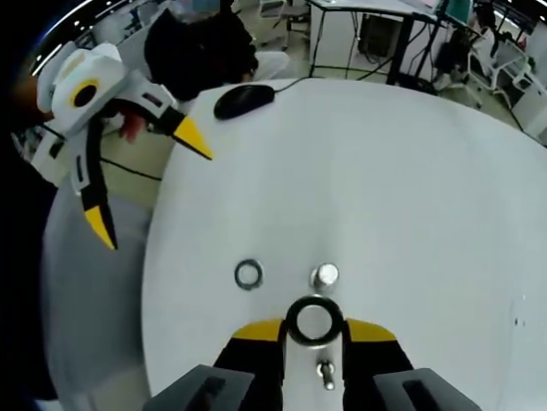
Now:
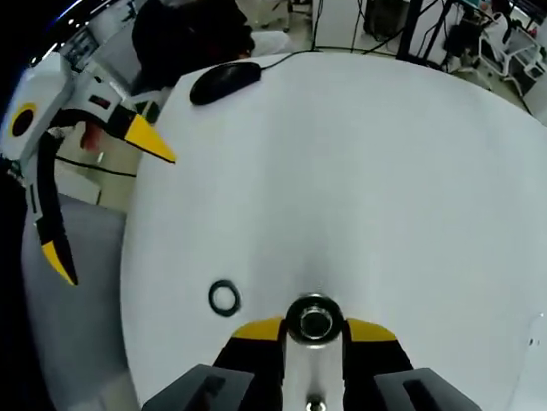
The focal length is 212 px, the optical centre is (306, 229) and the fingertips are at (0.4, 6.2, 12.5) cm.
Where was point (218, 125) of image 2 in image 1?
[237, 140]
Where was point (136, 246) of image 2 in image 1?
[162, 234]
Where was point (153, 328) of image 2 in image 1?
[176, 307]
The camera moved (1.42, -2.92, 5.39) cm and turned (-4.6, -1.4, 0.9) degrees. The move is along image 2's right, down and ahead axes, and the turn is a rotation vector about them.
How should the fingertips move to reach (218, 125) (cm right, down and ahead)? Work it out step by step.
In image 1: (237, 140)
Lens distortion: too large to triangulate
Depth by eye ~ 22.5 cm
Right of the camera ~ -10.9 cm
Down from the camera ~ -12.9 cm
From the fingertips = (right, down, depth) - fingertips = (-10.9, -12.9, 22.5) - (0.4, 6.2, 12.5) = (-11.3, -19.1, 10.0) cm
Between the fingers? no
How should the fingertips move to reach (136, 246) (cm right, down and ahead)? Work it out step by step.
In image 1: (162, 234)
Lens distortion: too large to triangulate
Depth by eye ~ 19.4 cm
Right of the camera ~ -20.5 cm
Down from the camera ~ 2.1 cm
From the fingertips = (right, down, depth) - fingertips = (-20.5, 2.1, 19.4) - (0.4, 6.2, 12.5) = (-20.9, -4.1, 6.9) cm
Between the fingers? no
